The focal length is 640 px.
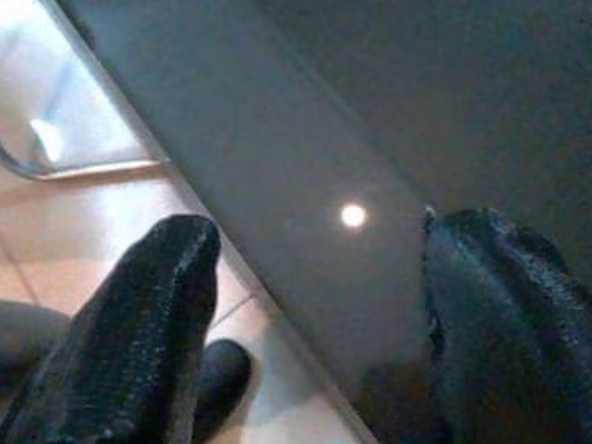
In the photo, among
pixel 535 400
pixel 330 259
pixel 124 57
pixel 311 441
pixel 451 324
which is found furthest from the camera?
pixel 311 441

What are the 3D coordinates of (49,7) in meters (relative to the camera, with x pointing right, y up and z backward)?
(-0.072, 0.062, -0.178)

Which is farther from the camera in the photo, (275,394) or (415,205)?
(275,394)

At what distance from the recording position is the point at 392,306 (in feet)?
0.38

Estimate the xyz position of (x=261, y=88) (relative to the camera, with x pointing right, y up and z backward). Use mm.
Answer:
(-9, 33, -154)

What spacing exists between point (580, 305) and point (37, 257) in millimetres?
809

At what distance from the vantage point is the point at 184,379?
2.81 inches

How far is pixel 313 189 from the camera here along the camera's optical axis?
0.14 metres

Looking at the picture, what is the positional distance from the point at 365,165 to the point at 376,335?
0.04 m

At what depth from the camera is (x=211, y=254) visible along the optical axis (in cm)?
9.3

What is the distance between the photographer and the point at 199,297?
82 mm

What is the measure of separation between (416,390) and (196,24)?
0.11 m

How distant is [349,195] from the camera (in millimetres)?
135

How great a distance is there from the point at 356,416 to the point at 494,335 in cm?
3.9

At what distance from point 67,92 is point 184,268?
870 mm

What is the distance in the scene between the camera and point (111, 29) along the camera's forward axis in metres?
0.17

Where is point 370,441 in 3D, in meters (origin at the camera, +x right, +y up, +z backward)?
(0.012, -0.036, -0.107)

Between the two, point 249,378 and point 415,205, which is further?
point 249,378

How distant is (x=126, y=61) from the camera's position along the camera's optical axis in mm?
160

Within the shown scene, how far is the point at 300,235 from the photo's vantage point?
13.0 centimetres

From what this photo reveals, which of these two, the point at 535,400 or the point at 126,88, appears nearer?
the point at 535,400

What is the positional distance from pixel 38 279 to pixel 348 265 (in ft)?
2.45

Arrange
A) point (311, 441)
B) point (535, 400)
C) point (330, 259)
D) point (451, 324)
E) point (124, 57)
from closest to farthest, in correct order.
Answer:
point (535, 400), point (451, 324), point (330, 259), point (124, 57), point (311, 441)
